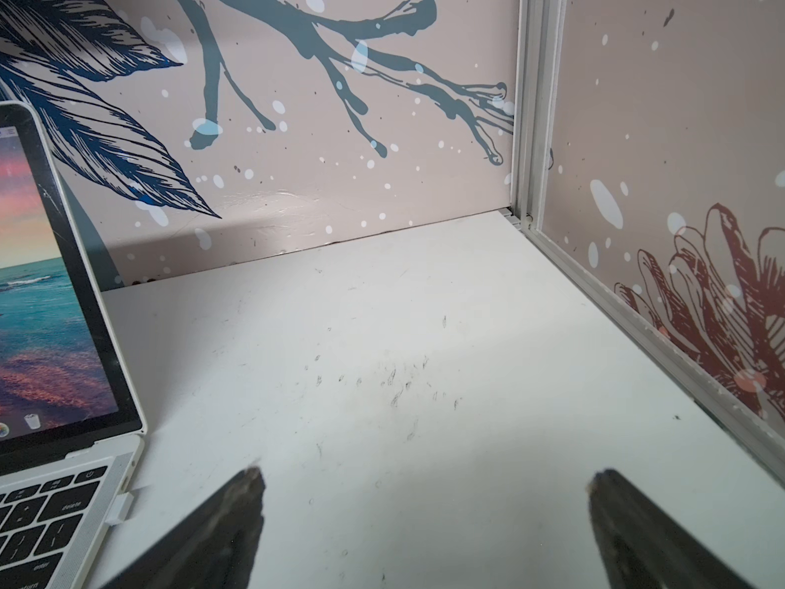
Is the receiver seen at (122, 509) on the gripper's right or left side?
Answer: Left
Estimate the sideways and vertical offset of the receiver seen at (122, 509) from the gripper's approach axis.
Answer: 0.187 m to the left; 0.112 m down
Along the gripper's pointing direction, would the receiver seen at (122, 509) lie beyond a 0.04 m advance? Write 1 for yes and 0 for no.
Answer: 1
